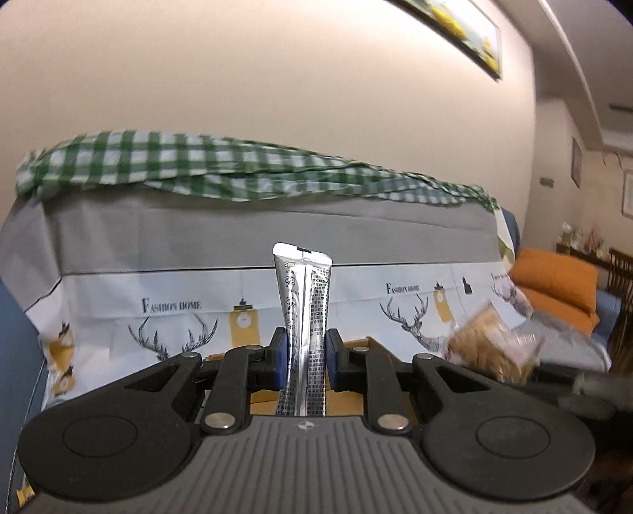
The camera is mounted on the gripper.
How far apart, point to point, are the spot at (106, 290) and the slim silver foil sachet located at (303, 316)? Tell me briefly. ~20.1 inches
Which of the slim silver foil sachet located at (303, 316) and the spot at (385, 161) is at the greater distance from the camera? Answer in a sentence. The farther one is the spot at (385, 161).
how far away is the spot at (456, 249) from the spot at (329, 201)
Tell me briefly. 21.9 inches or so.
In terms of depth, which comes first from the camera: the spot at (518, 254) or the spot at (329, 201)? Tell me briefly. The spot at (329, 201), by the look of it.
